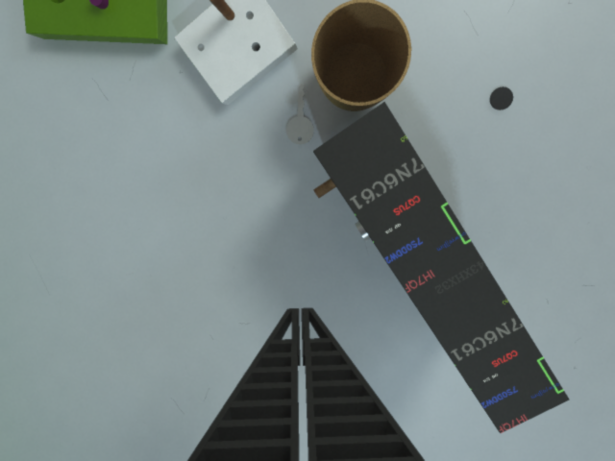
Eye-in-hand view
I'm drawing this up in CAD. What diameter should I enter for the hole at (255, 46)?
0.8 centimeters.
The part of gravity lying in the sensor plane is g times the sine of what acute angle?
13°.
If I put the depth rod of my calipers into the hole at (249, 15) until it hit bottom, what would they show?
0.7 centimeters.
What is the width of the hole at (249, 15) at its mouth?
0.7 centimeters.
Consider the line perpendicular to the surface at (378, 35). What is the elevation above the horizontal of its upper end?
2°.
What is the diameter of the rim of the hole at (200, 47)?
0.6 centimeters.
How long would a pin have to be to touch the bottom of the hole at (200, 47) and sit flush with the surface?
0.4 centimeters.
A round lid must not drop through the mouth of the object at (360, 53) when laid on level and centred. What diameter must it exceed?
6.4 centimeters.
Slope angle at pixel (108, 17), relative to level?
0°.
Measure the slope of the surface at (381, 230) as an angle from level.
0°.
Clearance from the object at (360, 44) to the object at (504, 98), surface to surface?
9.7 centimeters.
